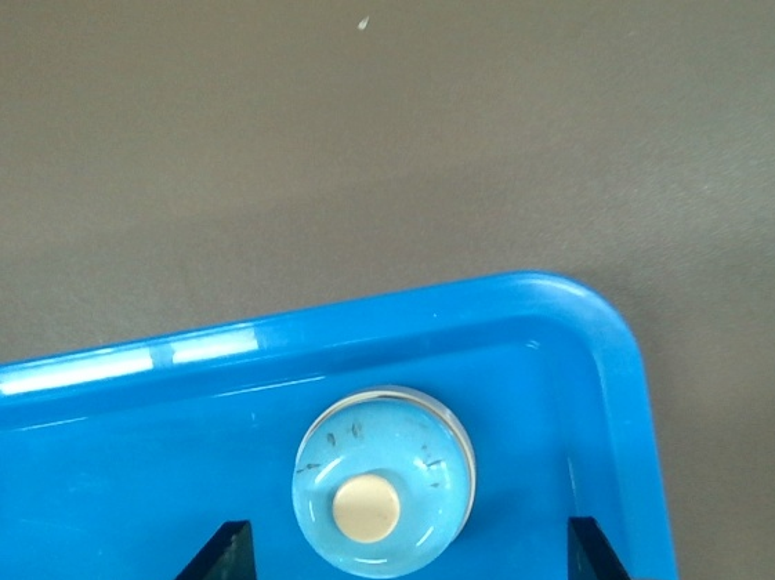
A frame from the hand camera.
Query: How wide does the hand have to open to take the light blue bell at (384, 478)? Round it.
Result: For the light blue bell at (384, 478), the width is 6 cm.
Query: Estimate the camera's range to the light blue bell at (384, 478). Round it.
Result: From where the picture was taken, the light blue bell at (384, 478) is about 16 cm away.
